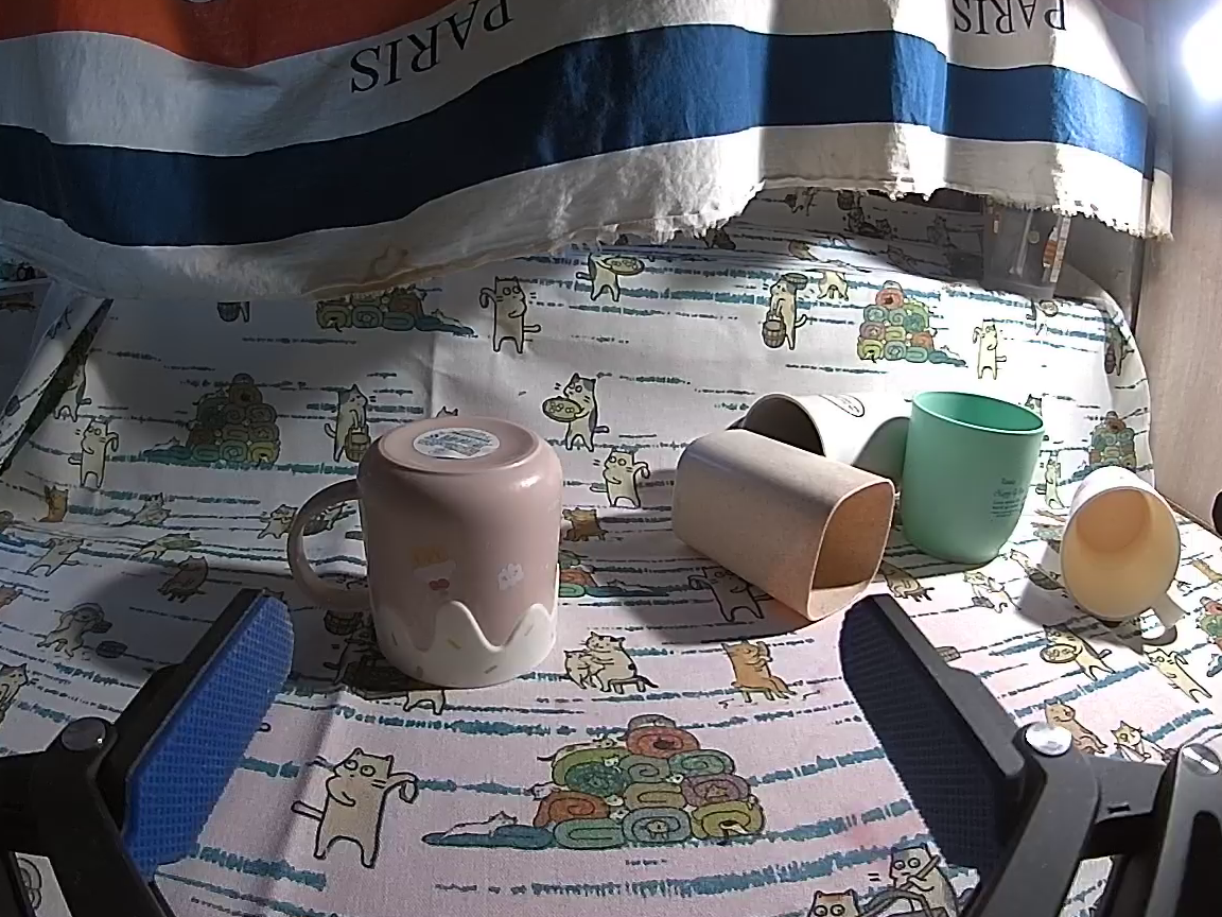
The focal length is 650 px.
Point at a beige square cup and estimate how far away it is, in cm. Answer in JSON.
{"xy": [790, 519], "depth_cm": 28.4}
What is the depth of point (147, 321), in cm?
40.3
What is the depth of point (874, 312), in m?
0.45
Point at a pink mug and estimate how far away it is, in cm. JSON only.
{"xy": [460, 500], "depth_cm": 22.3}
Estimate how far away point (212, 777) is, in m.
0.07
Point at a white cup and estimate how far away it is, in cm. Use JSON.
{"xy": [861, 432], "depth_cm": 36.9}
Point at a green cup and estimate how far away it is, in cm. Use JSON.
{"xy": [974, 451], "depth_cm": 31.0}
